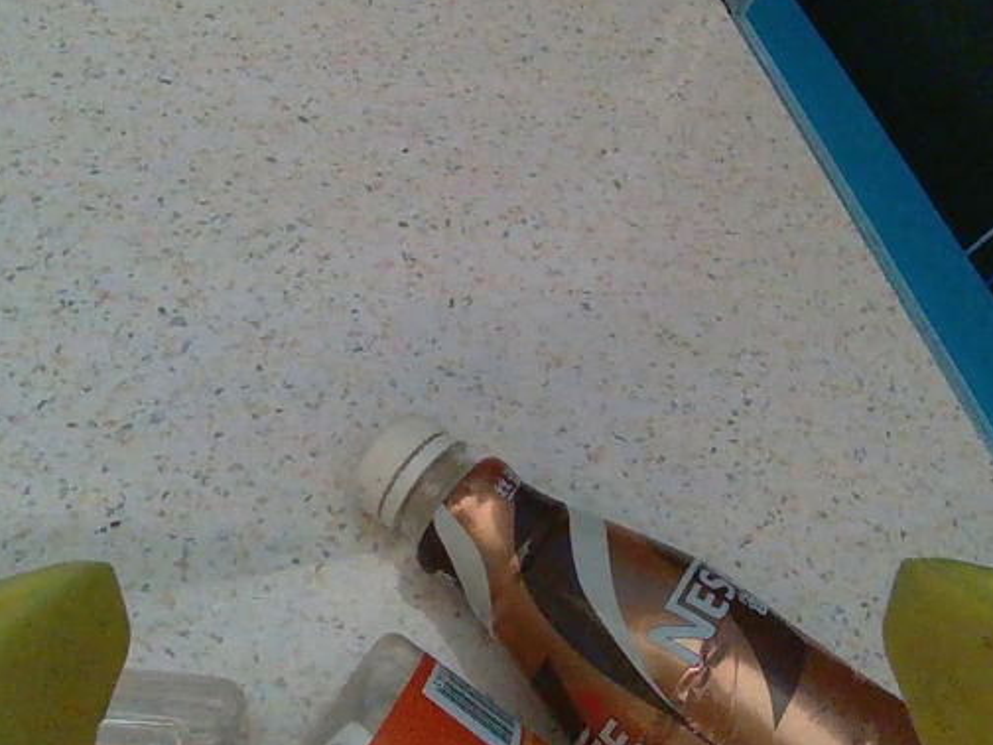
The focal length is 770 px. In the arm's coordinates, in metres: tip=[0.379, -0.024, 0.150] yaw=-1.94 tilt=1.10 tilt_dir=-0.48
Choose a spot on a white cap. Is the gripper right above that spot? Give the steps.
White cap: pixel (406, 448)
Going straight down, the gripper lands at: (417, 708)
Gap right in the image ≈ -0.003 m
Gap up in the image ≈ 0.069 m
Image right, in the arm's axes = (cos(yaw), sin(yaw)) = (cos(-1.94), sin(-1.94)) = (-0.361, -0.933)
Image up, in the arm's axes = (-sin(yaw), cos(yaw)) = (0.933, -0.361)
Move = gap right · image right + gap up · image up = -0.003 · (-0.361, -0.933) + 0.069 · (0.933, -0.361) = (0.065, -0.022) m
New position = tip + move = (0.379, -0.024) + (0.065, -0.022) = (0.444, -0.046) m
Length of the move = √(0.065² + (-0.022)²) = 0.069 m
Lined up (within 0.02 m)? 0.069 ≥ 0.02, so no
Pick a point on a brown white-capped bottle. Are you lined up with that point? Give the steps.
Brown white-capped bottle: pixel (670, 675)
Going straight down, the gripper lands at: (417, 708)
Gap right in the image ≈ 0.059 m
Gap up in the image ≈ 0.009 m
Image right, in the arm's axes = (cos(yaw), sin(yaw)) = (cos(-1.94), sin(-1.94)) = (-0.361, -0.933)
Image up, in the arm's axes = (-sin(yaw), cos(yaw)) = (0.933, -0.361)
Move = gap right · image right + gap up · image up = 0.059 · (-0.361, -0.933) + 0.009 · (0.933, -0.361) = (-0.013, -0.058) m
New position = tip + move = (0.379, -0.024) + (-0.013, -0.058) = (0.366, -0.082) m
Length of the move = √((-0.013)² + (-0.058)²) = 0.059 m
Lined up (within 0.02 m)? 0.059 ≥ 0.02, so no
